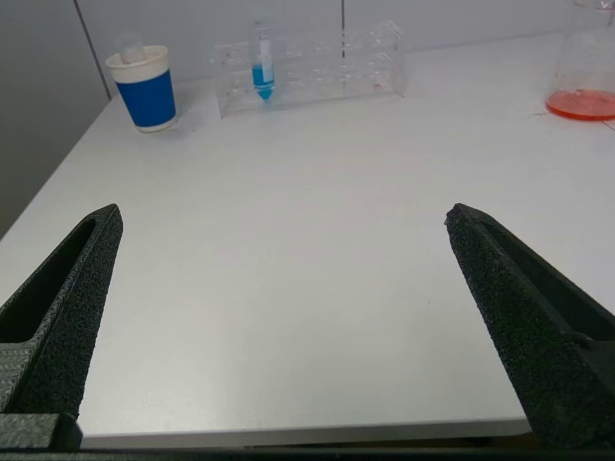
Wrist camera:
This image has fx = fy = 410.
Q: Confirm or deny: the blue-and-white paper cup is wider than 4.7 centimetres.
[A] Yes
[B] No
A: A
